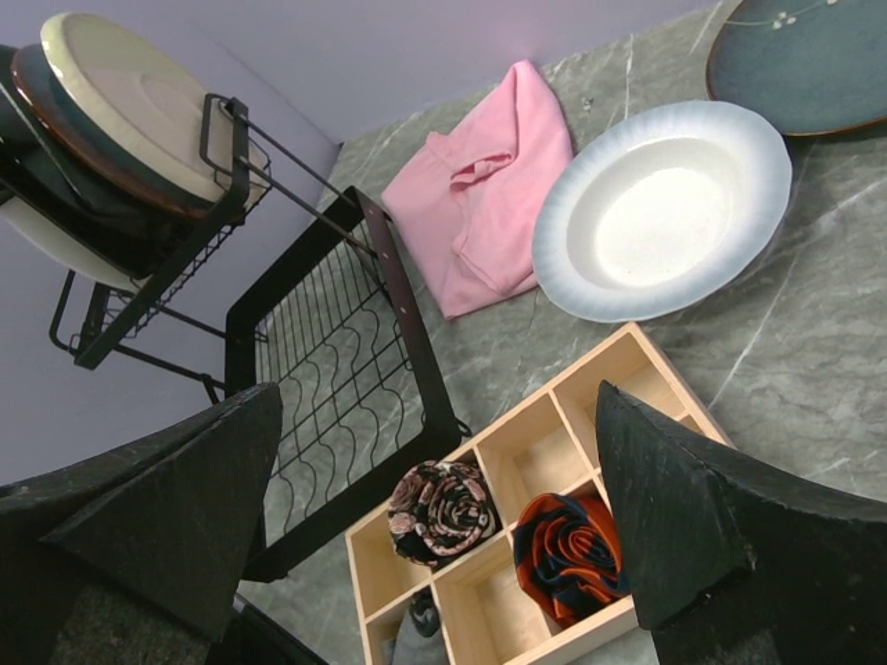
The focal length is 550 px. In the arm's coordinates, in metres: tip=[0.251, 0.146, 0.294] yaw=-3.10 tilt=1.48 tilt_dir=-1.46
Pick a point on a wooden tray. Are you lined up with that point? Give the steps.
Wooden tray: at (541, 449)
Where the gripper would land if lowered straight down: (742, 554)
Error right in the picture ~ -0.128 m
Error up in the picture ~ 0.096 m
Picture right, in the arm's axes = (cos(yaw), sin(yaw)) = (cos(-3.10), sin(-3.10)) = (-0.999, -0.042)
Picture up, in the arm's axes = (-sin(yaw), cos(yaw)) = (0.042, -0.999)
Move = error right * picture right + error up * picture up = -0.128 * (-0.999, -0.042) + 0.096 * (0.042, -0.999) = (0.132, -0.091) m
Target = tip + move = (0.251, 0.146) + (0.132, -0.091) = (0.383, 0.055) m
Distance to move = sqrt(0.132**2 + (-0.091)**2) = 0.160 m
Lined up (within 0.02 m)? 0.160 >= 0.02, so no
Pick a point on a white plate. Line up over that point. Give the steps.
White plate: at (672, 200)
Where the gripper would land if lowered straight down: (742, 554)
Error right in the picture ~ 0.025 m (measured in the arm's xy plane; from this camera angle, the point appears left of the landing spot)
Error up in the picture ~ 0.274 m
Picture right, in the arm's axes = (cos(yaw), sin(yaw)) = (cos(-3.10), sin(-3.10)) = (-0.999, -0.042)
Picture up, in the arm's axes = (-sin(yaw), cos(yaw)) = (0.042, -0.999)
Move = error right * picture right + error up * picture up = 0.025 * (-0.999, -0.042) + 0.274 * (0.042, -0.999) = (-0.013, -0.275) m
Target = tip + move = (0.251, 0.146) + (-0.013, -0.275) = (0.238, -0.129) m
Distance to move = sqrt((-0.013)**2 + (-0.275)**2) = 0.275 m
Lined up before the move (within 0.02 m)? 0.275 >= 0.02, so no
